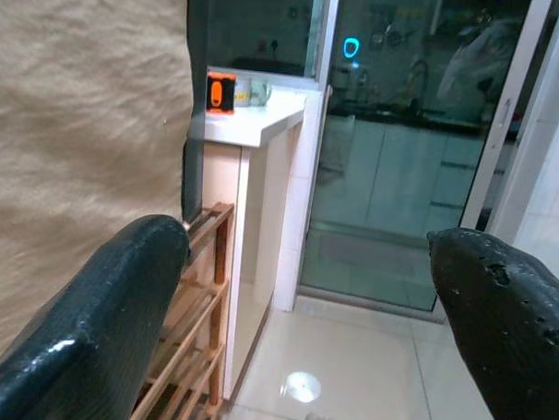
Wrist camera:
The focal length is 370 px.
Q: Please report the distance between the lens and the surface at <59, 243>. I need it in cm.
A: About 30.4 centimeters.
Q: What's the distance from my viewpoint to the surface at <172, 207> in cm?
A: About 49.7 centimeters.
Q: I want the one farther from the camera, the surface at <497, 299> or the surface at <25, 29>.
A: The surface at <25, 29>.
